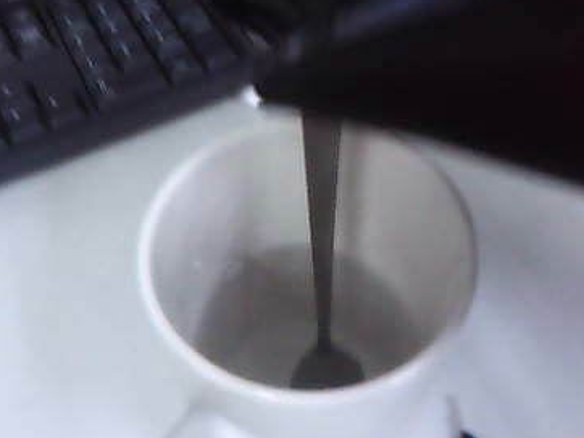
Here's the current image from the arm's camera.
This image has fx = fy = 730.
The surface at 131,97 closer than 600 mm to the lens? yes
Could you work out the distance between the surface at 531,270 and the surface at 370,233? around 120 mm
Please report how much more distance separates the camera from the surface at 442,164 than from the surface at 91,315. around 49 mm
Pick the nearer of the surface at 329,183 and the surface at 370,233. the surface at 329,183
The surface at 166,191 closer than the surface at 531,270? yes
